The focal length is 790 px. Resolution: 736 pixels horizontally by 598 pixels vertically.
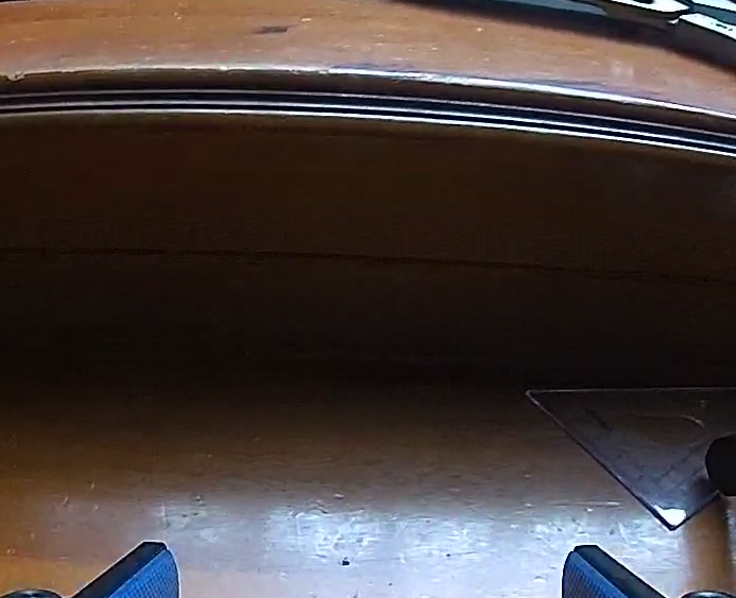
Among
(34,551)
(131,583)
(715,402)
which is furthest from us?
(715,402)

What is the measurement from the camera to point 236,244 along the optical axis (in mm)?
241

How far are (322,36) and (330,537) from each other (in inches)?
6.32

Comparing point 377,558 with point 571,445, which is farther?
point 571,445

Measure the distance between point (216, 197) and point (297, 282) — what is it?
3.8 cm

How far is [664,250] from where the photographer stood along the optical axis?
25.2cm

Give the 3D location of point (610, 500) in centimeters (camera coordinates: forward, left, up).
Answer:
(23.9, -7.7, -6.3)

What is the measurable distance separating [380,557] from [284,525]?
0.030 meters

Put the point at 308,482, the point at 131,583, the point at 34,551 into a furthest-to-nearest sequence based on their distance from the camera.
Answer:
the point at 308,482 > the point at 34,551 > the point at 131,583

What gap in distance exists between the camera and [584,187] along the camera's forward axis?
23.6 cm

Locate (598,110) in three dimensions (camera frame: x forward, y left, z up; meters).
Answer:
(0.237, -0.071, 0.059)

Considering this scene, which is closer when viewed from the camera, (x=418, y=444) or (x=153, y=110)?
(x=153, y=110)

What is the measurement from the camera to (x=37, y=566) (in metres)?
0.206

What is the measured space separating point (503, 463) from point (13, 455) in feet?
0.521

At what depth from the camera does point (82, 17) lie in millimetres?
269

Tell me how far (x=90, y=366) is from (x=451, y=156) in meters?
0.142

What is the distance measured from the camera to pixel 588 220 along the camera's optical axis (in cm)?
24.4

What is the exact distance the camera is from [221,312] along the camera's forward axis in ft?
0.838

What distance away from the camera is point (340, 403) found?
26.3cm

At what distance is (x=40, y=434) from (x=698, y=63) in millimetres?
275

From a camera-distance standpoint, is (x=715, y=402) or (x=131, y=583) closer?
(x=131, y=583)

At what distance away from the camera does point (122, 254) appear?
0.786ft

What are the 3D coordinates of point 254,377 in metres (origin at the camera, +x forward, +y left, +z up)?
(0.268, 0.039, -0.027)
